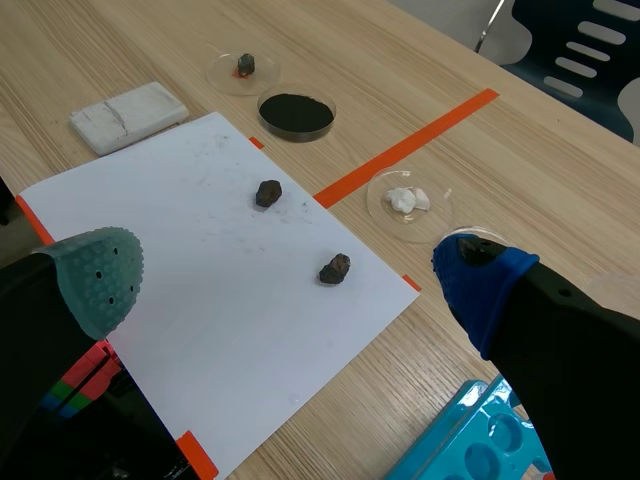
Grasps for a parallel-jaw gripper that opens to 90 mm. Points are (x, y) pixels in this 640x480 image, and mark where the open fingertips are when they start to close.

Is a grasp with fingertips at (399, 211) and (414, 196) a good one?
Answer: No

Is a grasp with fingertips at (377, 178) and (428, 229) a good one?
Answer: Yes

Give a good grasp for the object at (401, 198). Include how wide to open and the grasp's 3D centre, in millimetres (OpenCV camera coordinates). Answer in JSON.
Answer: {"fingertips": [[392, 183], [421, 223]], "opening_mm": 54, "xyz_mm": [79, -34, 384]}

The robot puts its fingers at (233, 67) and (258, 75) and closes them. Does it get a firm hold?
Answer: Yes

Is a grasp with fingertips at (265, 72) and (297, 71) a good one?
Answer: No

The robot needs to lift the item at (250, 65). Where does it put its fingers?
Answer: [[230, 70], [263, 71]]

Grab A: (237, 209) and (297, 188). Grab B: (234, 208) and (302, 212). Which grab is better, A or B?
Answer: A

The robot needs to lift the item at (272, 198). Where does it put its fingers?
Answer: [[245, 198], [293, 199]]

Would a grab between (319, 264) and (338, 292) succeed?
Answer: Yes

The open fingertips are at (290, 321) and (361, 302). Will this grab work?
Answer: No

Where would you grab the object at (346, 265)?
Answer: [[324, 256], [347, 293]]

